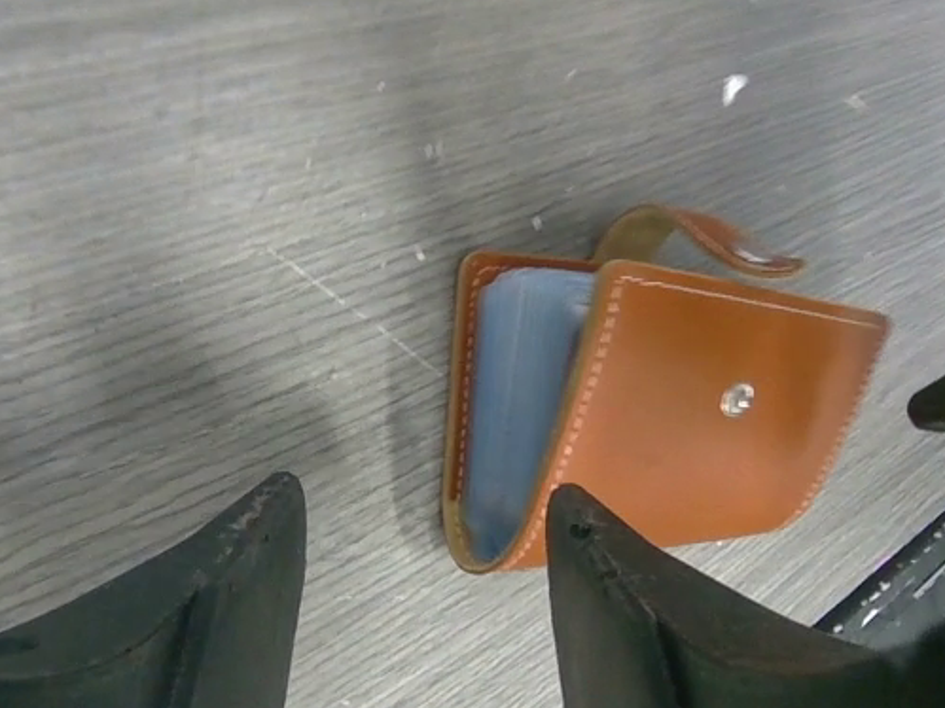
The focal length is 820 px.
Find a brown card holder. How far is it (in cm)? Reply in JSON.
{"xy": [722, 364], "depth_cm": 18.1}
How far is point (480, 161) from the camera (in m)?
0.186
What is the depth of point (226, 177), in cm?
15.5
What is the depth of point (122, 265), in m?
0.146
